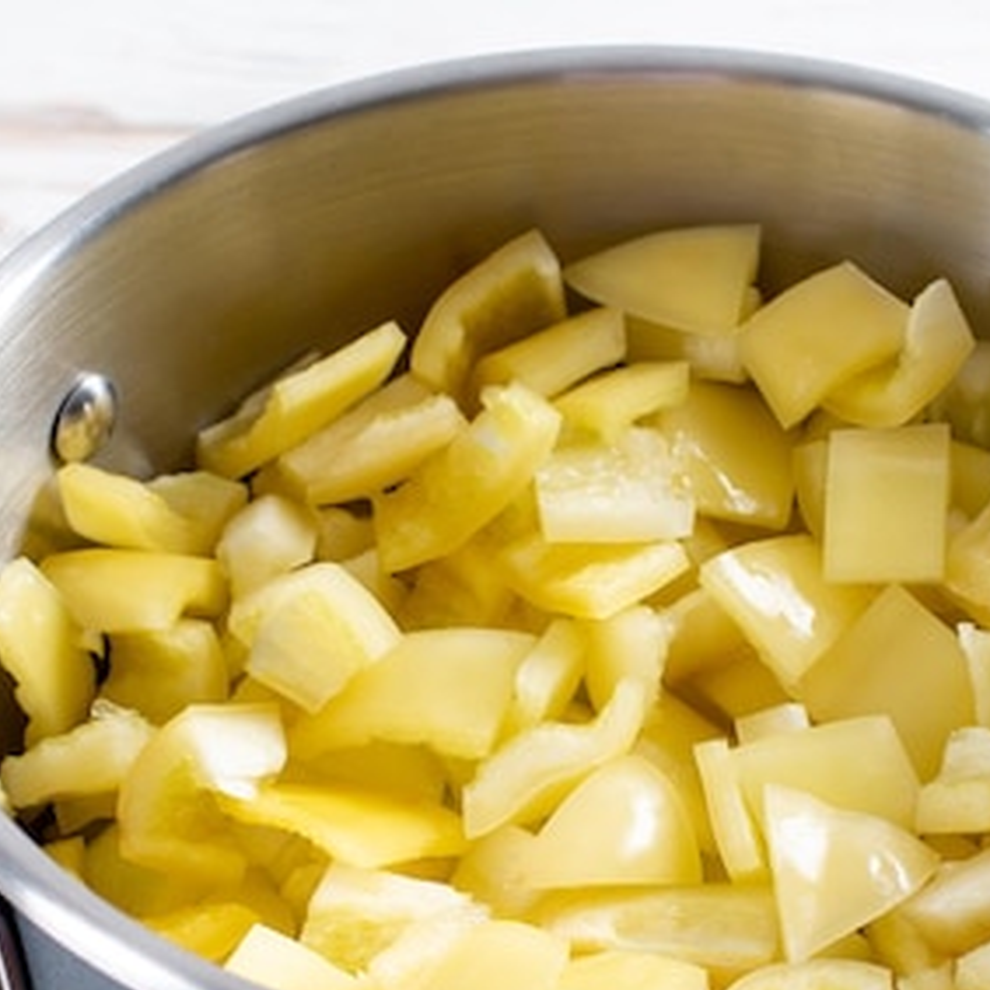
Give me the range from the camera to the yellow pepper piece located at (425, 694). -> 702 mm
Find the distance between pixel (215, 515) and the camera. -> 747 mm
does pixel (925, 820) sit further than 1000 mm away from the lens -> nope
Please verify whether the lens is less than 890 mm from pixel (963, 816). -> yep
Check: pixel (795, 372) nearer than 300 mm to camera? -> nope
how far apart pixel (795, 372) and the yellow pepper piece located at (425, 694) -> 85 mm
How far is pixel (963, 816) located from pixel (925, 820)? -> 6 mm
